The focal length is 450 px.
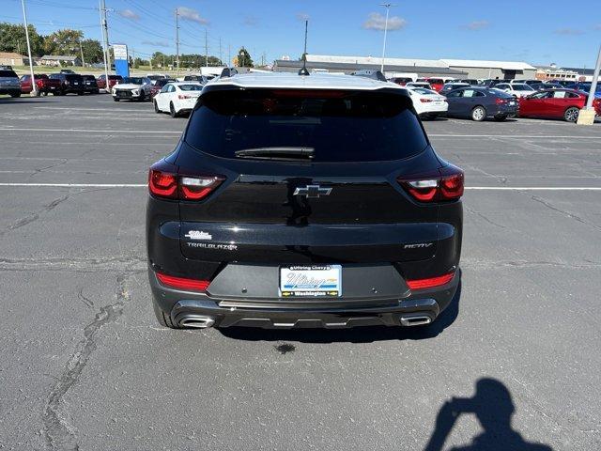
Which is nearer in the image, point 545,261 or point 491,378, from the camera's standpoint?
point 491,378

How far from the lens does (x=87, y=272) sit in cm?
434

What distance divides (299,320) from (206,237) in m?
0.73

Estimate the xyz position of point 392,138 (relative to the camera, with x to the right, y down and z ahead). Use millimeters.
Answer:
(565, -536, 2771)

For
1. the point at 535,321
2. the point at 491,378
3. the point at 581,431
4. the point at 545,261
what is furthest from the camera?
the point at 545,261

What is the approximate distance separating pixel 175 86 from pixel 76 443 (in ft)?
72.2

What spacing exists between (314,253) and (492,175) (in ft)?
26.8

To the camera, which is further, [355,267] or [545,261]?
[545,261]

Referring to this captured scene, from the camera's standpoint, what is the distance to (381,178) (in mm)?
2566

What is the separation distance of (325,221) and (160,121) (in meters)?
19.0

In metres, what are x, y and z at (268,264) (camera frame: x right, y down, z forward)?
(-0.19, 0.22, 2.57)

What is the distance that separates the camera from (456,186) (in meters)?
2.75

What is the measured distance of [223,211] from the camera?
2.54m

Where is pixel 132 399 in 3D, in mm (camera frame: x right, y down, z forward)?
(-993, 1032, 2662)

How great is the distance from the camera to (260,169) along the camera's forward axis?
8.27 feet

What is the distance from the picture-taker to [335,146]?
2.67 metres

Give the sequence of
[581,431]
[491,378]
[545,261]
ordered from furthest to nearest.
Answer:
1. [545,261]
2. [491,378]
3. [581,431]

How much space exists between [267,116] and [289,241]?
804 millimetres

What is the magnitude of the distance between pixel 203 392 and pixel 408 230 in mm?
1575

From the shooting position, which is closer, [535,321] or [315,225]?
[315,225]

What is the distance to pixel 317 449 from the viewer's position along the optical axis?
235 cm

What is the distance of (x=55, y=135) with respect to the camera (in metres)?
14.1

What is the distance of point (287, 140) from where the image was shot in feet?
8.77
